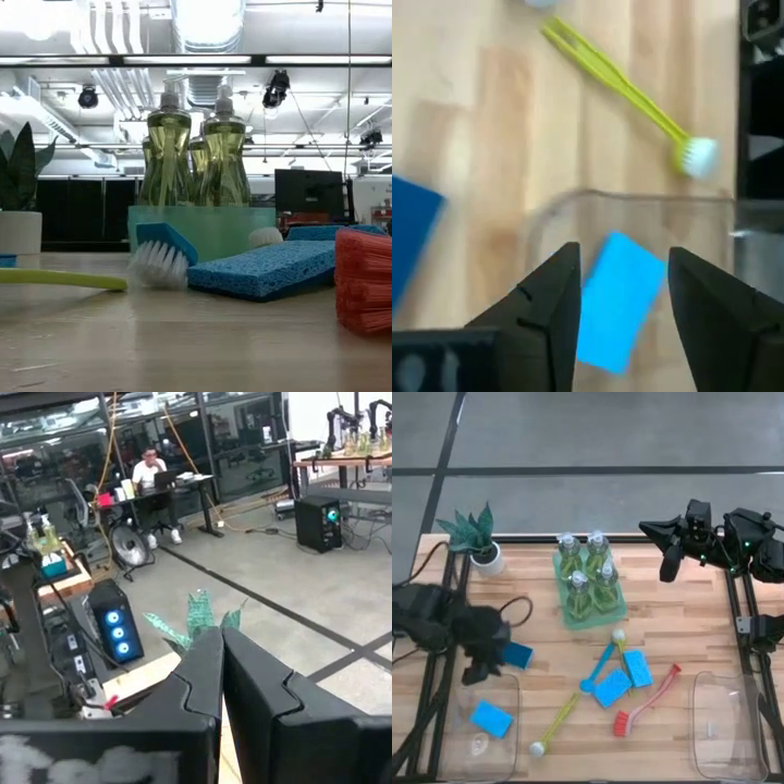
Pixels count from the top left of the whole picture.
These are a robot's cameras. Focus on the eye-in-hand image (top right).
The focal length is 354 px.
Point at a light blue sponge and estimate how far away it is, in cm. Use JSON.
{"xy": [617, 302], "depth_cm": 29.7}
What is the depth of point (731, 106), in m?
0.40
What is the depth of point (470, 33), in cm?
27.0
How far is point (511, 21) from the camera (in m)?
0.28
